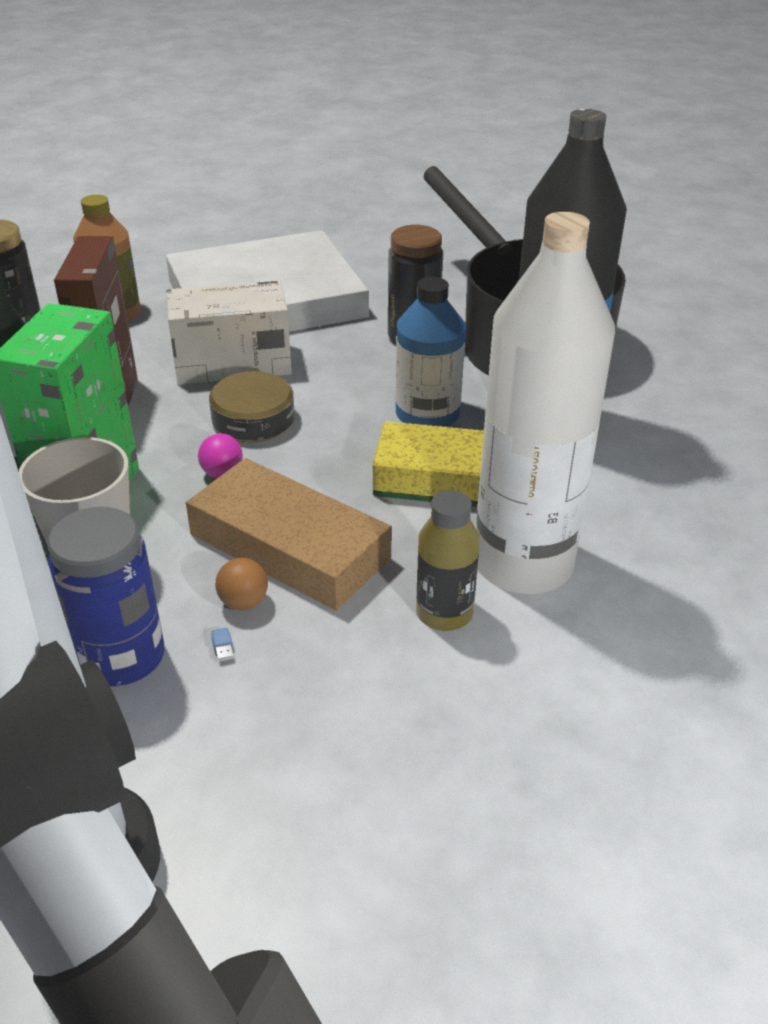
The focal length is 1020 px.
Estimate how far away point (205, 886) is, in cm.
65.4
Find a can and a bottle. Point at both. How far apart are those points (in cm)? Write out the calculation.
Can: pixel (252, 406), depth ≈ 101.0 cm
Bottle: pixel (430, 358), depth ≈ 98.7 cm
Gap in the image plane ≈ 18.0 cm
Depth gap = 101.0 - 98.7 = 2.3 cm
Total distance = √(gap in the image plane² + depth gap²) = √(18.0² + 2.3²) = 18.1 cm
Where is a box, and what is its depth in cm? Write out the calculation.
Position in the image: (228, 331)
Edge pixels: (171, 337), (288, 328)
Size in the image = √((288 - 171)² + (337 - 328)²) = 117 px
Physical size ≈ 12.2 cm
Depth = focal length × physical size / size in the image = 1020 × 12.2 / 117 = 106.4 cm
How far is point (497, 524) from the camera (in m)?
0.83
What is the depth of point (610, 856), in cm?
67.3
